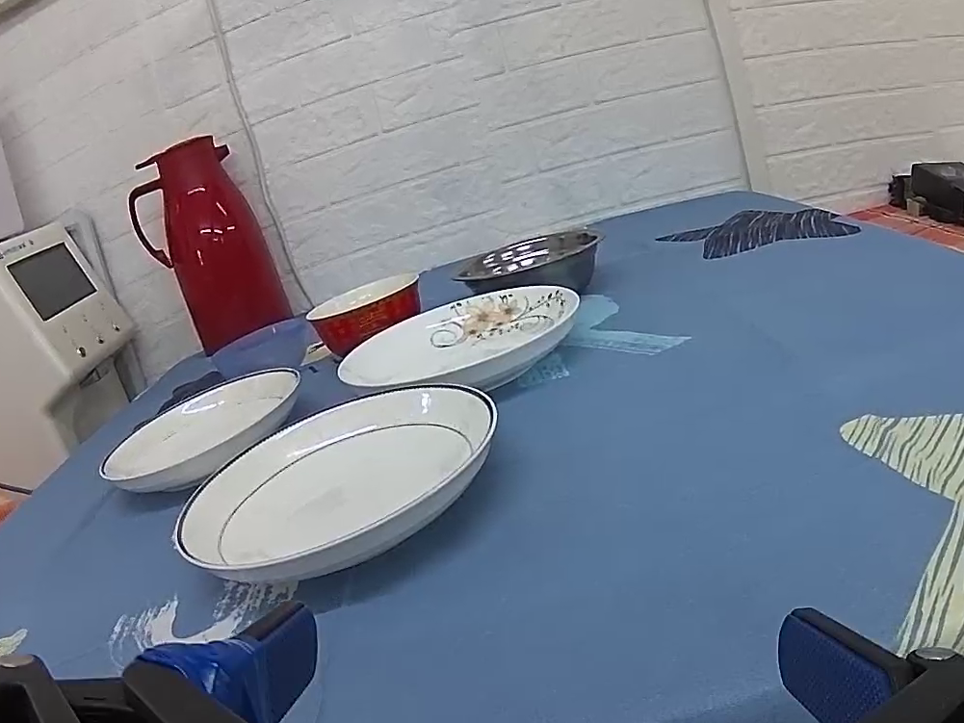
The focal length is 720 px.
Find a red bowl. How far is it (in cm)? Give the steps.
Position in the image: (344, 321)
Endpoints: (319, 336), (417, 281)
Span in pixels = sqrt((417 - 319)^2 + (336 - 281)^2) = 112 px
True span ≈ 9.9 cm
Distance = focal length * true span / span in pixels = 720 * 9.9 / 112 = 63.6 cm
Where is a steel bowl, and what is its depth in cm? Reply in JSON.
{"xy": [563, 260], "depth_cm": 59.2}
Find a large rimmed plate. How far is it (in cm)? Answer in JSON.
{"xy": [333, 490], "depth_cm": 37.8}
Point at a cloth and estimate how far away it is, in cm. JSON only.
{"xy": [740, 434], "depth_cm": 33.5}
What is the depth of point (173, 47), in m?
0.82
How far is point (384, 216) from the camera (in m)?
0.96
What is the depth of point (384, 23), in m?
0.86
